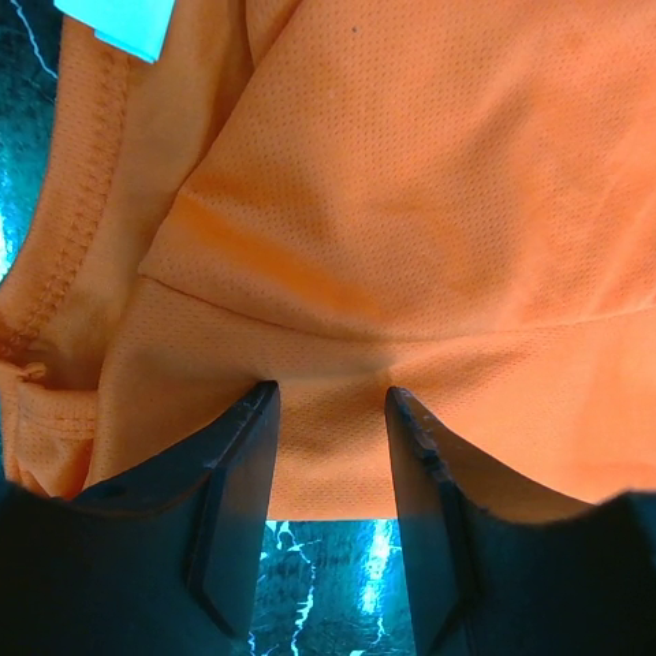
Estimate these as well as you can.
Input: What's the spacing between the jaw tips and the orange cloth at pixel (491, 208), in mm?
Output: 68
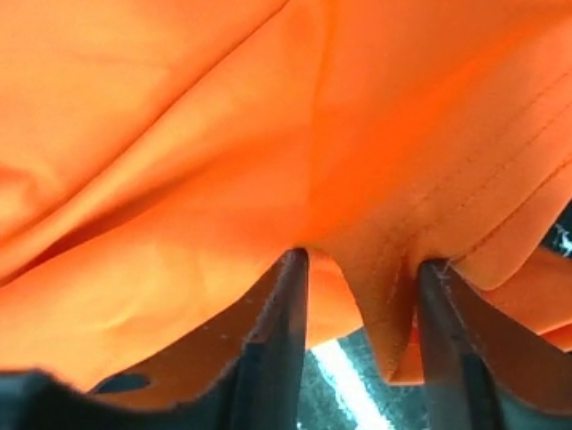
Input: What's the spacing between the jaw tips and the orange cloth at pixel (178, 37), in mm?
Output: 105
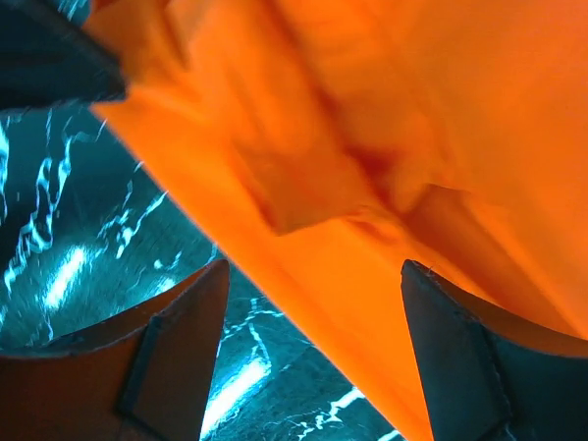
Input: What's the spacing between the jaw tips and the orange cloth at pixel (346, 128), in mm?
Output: 80
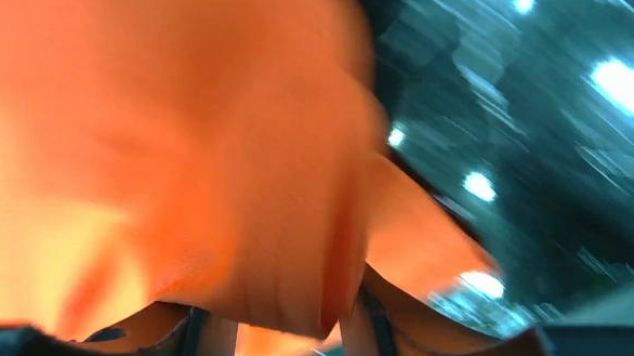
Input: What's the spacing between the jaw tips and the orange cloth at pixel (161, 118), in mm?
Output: 62
